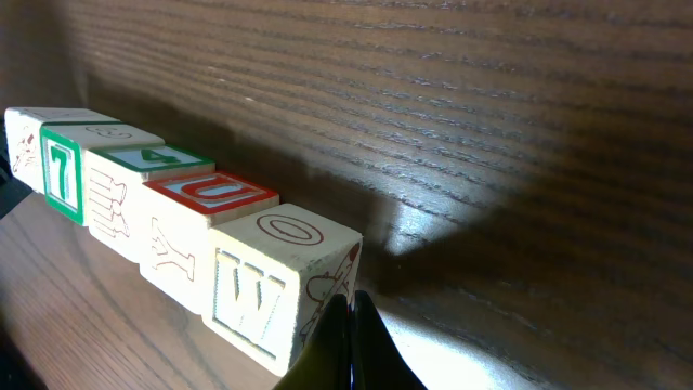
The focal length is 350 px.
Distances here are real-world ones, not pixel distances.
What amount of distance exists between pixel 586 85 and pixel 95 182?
0.439ft

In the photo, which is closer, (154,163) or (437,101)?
(437,101)

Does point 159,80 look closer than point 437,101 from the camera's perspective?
No

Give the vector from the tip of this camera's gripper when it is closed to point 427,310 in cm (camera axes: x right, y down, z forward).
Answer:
(2.3, -0.3, -0.1)

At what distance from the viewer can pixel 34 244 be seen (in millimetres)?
227

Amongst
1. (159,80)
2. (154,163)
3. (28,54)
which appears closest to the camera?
(154,163)

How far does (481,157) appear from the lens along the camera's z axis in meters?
0.08

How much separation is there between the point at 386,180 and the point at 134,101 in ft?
0.37

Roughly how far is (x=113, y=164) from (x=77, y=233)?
12.2 cm

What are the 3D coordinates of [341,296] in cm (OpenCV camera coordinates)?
(0.0, 2.6, 8.8)

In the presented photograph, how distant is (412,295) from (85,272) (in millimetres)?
194

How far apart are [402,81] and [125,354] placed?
20.6 cm

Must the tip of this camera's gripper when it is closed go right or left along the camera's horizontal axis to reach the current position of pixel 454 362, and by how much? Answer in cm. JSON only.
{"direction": "right", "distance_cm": 3.0}

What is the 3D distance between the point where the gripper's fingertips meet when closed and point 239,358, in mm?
68

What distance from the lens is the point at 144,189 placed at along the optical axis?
0.322 feet

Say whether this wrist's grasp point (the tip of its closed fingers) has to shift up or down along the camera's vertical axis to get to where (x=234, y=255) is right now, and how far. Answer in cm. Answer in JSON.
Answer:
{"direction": "up", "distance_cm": 2.0}

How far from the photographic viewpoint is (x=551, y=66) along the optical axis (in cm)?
7.0

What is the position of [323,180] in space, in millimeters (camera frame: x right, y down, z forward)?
(-6, -4, 103)

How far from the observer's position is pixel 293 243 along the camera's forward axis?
0.09 meters

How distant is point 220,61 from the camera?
114 millimetres

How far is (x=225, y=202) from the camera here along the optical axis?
9.8 cm

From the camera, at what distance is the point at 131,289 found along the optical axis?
17.3cm

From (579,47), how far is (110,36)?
0.536ft

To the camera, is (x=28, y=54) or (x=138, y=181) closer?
(x=138, y=181)

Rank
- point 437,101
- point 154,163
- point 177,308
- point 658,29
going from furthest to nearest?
point 177,308
point 154,163
point 437,101
point 658,29

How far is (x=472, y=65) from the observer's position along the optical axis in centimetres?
7.7

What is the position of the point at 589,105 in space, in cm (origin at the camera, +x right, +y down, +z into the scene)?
(4.8, -1.7, 6.8)
